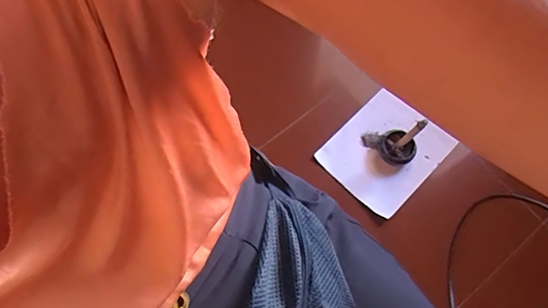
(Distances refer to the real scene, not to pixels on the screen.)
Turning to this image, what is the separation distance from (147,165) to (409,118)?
3.264 feet

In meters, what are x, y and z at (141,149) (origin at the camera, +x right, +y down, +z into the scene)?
(-0.065, -0.002, 0.211)

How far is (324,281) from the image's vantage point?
41.7 cm

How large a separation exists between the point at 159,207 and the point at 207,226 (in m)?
0.07

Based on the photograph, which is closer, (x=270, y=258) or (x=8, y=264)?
(x=8, y=264)

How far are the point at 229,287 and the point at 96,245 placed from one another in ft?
0.53

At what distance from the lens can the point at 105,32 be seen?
16.0cm

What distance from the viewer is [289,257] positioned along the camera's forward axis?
400mm

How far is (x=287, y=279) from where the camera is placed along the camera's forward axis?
1.281 ft

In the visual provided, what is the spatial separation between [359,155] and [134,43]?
3.153 ft

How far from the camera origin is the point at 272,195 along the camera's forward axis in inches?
17.35

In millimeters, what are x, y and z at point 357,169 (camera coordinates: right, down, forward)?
(211, 40, 1081)

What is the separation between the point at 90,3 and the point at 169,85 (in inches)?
2.21

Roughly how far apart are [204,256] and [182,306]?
1.82 inches

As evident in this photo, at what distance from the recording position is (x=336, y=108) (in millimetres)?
1247

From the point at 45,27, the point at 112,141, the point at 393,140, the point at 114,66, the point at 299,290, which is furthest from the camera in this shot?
the point at 393,140

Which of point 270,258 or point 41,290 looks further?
point 270,258

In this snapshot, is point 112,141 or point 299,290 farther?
point 299,290

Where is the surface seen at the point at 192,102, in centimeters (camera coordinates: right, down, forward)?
(-4.4, -2.8, 23.2)

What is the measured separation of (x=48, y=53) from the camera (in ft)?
0.51

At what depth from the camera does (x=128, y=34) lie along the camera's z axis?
165mm

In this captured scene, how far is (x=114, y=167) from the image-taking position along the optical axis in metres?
0.21

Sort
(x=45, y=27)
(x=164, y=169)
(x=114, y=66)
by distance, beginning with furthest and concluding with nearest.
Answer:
(x=164, y=169)
(x=114, y=66)
(x=45, y=27)
